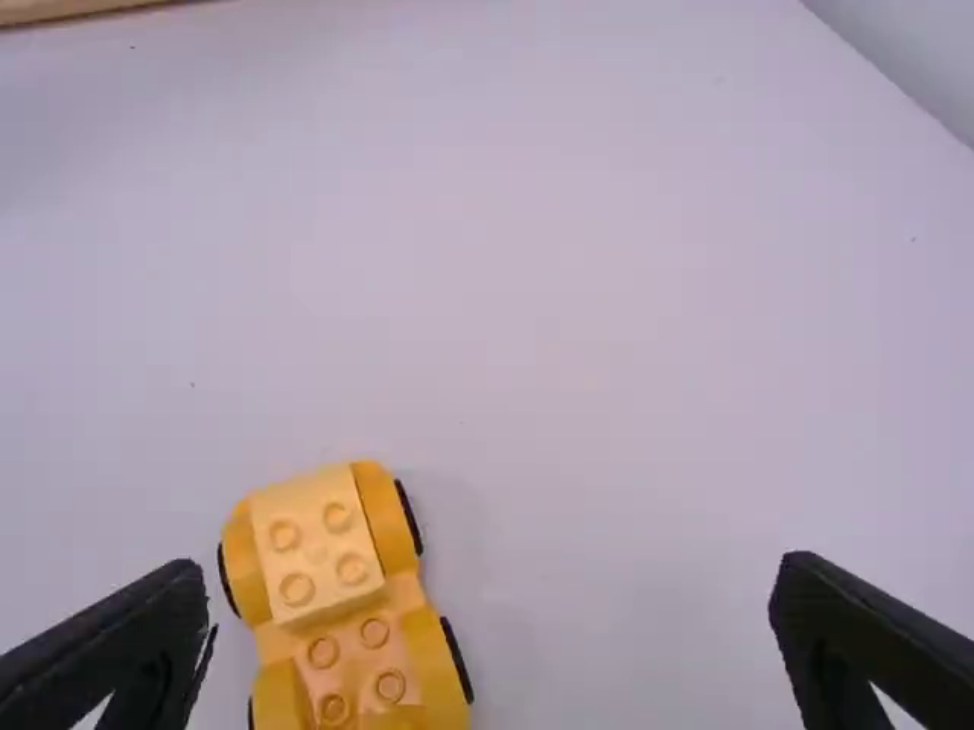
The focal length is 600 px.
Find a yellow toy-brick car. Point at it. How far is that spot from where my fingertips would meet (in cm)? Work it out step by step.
Where the fingertips would meet: pixel (493, 590), depth ≈ 9.5 cm
Yellow toy-brick car: pixel (320, 551), depth ≈ 17.3 cm
Ahead = object depth - fingertip depth = 17.3 - 9.5 = 7.8 cm
Right of the fingertips ≈ -5.0 cm
Down from the fingertips ≈ 1.7 cm
Total distance = √(ahead² + right² + down²) = √(7.8² + (-5.0)² + 1.7²) = 9.4 cm
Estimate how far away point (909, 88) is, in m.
0.390
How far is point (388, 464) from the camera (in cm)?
22.8
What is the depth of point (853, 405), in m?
0.255
